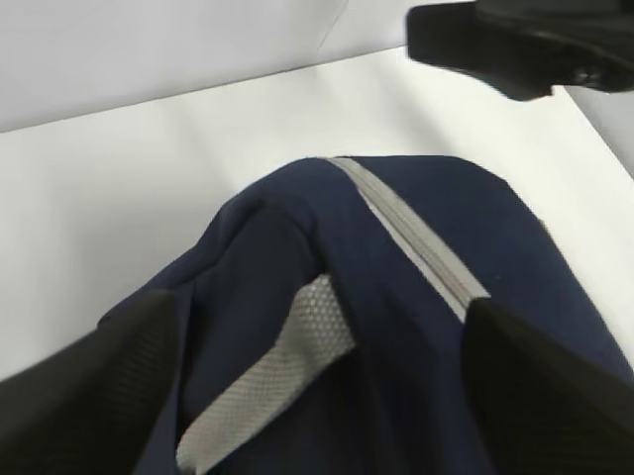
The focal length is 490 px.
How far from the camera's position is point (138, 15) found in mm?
325

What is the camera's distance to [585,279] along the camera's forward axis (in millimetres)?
529

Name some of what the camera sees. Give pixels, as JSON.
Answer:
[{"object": "grey strap", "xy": [272, 386]}]

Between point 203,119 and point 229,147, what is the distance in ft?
0.109

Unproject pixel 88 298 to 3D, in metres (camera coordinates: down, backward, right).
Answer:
(0.048, -0.309, -0.144)

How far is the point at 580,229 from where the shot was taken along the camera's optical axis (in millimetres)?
569

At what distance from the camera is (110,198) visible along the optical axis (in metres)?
0.346

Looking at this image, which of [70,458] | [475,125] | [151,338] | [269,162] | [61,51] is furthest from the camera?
[475,125]

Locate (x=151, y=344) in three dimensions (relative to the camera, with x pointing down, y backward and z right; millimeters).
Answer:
(26, -103, -35)

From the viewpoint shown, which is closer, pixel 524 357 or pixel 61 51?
pixel 524 357

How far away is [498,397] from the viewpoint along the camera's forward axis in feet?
0.335

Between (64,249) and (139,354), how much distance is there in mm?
253

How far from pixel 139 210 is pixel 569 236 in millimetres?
460

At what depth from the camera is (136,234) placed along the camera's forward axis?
1.122 ft

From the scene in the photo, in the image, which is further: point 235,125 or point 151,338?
point 235,125

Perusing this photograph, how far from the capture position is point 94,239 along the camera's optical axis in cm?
32.7

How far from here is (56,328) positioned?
29.4 cm
